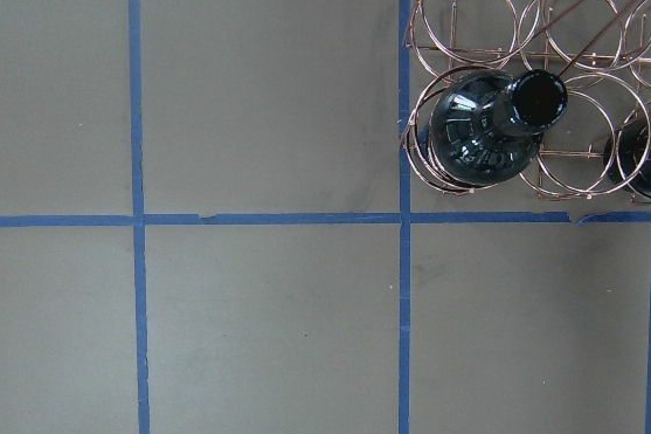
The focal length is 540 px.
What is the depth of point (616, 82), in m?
0.501
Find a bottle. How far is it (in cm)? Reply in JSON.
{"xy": [491, 119], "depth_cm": 29.2}
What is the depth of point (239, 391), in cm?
51.0
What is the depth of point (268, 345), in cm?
50.7
